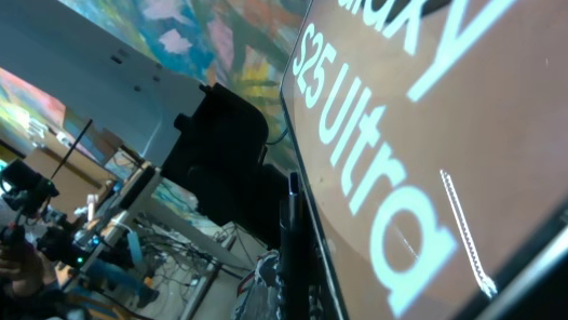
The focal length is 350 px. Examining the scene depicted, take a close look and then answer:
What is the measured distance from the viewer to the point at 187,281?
239.8 centimetres

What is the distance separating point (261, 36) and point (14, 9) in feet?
2.678

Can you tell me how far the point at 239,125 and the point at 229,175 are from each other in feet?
0.141

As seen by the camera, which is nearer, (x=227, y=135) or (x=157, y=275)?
(x=227, y=135)

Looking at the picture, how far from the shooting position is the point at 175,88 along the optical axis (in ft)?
0.901

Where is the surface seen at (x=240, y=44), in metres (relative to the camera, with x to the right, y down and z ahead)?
(-0.133, -0.352, 1.064)

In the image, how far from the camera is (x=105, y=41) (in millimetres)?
259

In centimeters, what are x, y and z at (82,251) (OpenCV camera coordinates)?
(-72.2, 32.6, 126.2)

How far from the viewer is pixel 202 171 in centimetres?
27.0

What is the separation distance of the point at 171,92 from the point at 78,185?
3.358 m

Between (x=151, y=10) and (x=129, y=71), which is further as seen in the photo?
(x=151, y=10)

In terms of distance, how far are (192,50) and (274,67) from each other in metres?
0.317

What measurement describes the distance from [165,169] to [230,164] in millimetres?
51

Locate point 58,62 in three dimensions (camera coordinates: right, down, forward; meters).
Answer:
(-0.153, -0.067, 0.237)

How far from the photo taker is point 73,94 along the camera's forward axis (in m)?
0.245

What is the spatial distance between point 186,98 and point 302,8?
2.251 ft

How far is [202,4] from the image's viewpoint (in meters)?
1.004

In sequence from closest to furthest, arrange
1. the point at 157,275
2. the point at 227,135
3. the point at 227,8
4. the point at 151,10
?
the point at 227,135
the point at 227,8
the point at 151,10
the point at 157,275

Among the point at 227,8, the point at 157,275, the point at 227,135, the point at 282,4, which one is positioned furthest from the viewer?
the point at 157,275

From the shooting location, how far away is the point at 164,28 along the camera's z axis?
1.167 meters

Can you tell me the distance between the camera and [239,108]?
29.9cm

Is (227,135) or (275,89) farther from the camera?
(275,89)

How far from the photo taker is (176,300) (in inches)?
92.73
